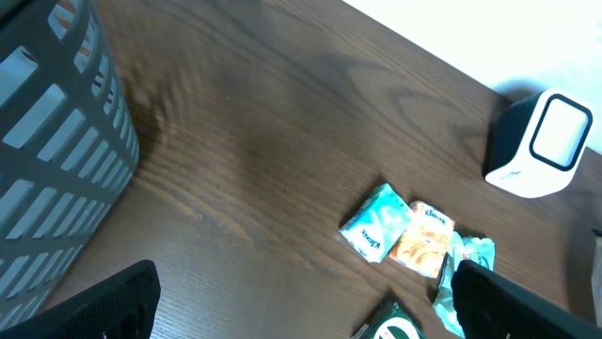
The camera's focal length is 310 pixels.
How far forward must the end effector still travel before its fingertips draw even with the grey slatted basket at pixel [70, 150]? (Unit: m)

That'd be 0.082 metres.

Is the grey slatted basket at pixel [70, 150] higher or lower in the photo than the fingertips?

The grey slatted basket at pixel [70, 150] is higher in the photo.

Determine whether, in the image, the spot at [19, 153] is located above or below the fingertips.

In the image, the spot at [19, 153] is above the fingertips.

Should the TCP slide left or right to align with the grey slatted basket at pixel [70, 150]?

From what I can see, left.

